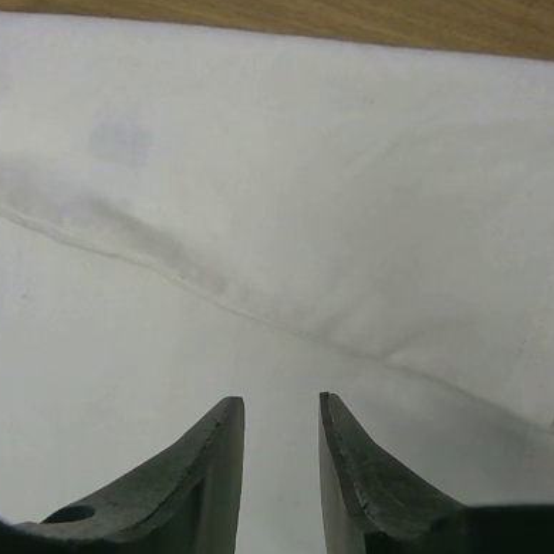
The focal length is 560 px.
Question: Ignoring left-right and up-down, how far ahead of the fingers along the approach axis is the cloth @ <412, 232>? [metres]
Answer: 0.072 metres

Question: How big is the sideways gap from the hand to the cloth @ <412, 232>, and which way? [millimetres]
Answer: 45 millimetres to the right

